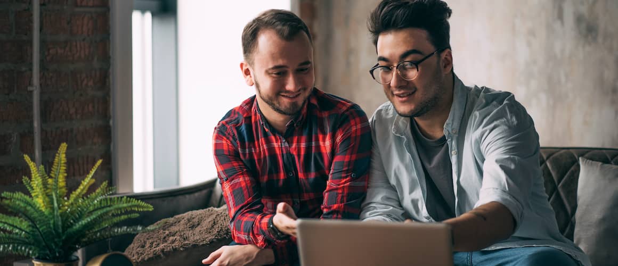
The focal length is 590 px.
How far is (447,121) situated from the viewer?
1.80m

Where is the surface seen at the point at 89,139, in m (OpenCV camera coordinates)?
(-0.85, 0.02, 2.28)

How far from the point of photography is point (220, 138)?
1934mm

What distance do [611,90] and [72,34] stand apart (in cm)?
217

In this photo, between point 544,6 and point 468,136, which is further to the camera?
point 544,6

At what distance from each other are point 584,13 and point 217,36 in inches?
70.2

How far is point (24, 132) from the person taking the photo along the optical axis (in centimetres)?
205

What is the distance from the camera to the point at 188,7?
3.18 meters

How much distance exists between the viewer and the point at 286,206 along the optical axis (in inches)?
61.8

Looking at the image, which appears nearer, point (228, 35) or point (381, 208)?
point (381, 208)

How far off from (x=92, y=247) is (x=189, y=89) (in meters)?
1.42

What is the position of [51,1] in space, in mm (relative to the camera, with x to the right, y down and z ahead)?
(-927, -473, 2139)

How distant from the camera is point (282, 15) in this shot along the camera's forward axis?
1.87m

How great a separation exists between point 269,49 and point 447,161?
64 cm

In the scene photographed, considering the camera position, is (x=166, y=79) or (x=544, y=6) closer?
(x=544, y=6)

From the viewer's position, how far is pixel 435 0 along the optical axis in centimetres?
186

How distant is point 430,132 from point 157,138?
1.85 m

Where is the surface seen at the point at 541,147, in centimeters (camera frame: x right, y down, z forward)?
(100, 6, 255)

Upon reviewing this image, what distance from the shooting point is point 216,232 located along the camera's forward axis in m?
2.03

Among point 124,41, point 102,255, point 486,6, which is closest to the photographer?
point 102,255

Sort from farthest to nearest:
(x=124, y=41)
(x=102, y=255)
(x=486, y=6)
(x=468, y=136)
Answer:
(x=486, y=6) → (x=124, y=41) → (x=468, y=136) → (x=102, y=255)

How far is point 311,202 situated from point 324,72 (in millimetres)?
1929

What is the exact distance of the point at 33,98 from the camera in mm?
2062
